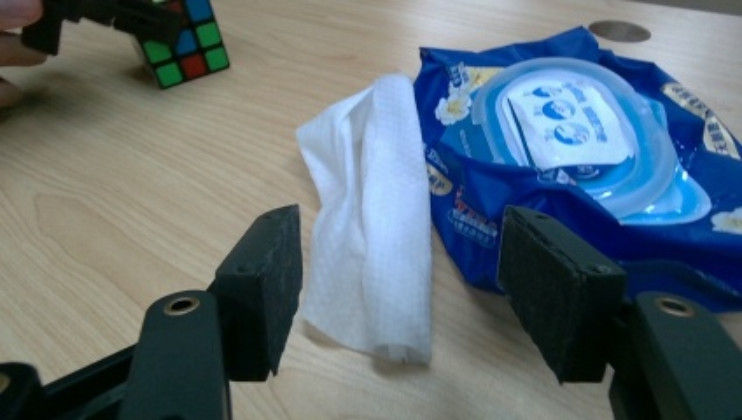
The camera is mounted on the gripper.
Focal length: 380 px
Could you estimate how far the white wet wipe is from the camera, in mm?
167

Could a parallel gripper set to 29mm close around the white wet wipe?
No

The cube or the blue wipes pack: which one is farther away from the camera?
cube

